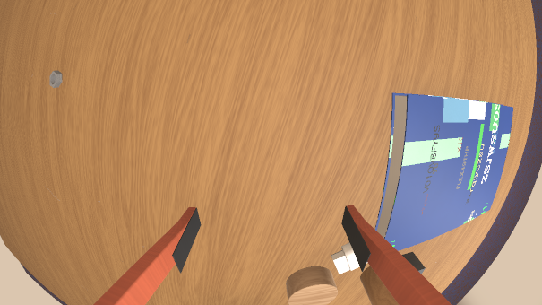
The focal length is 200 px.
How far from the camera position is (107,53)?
0.319 ft

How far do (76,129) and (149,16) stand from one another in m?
0.107

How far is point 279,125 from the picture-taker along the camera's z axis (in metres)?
0.120

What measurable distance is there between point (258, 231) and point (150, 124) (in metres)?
0.107

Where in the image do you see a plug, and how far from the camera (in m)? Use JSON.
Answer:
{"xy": [345, 259], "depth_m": 0.143}

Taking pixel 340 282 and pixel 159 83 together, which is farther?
pixel 340 282

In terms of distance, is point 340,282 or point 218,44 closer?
point 218,44

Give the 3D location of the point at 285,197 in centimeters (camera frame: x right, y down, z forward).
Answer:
(1.0, 3.0, 13.5)

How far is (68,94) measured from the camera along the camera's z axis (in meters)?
0.102

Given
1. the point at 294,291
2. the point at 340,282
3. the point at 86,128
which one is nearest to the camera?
the point at 86,128

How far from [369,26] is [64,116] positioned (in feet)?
0.790

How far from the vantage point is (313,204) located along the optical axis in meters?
0.137

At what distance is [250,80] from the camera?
0.363 ft

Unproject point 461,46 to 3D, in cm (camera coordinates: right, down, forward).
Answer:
(16.5, -9.0, 10.3)

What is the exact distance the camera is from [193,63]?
106mm

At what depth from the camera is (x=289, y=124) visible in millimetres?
120

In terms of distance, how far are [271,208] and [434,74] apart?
158mm

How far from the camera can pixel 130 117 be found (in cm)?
11.3

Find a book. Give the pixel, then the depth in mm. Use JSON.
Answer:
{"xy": [441, 165], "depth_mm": 115}

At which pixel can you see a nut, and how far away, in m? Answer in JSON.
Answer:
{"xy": [58, 79], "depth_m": 0.093}

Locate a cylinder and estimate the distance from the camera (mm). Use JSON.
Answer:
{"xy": [311, 288], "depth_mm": 139}
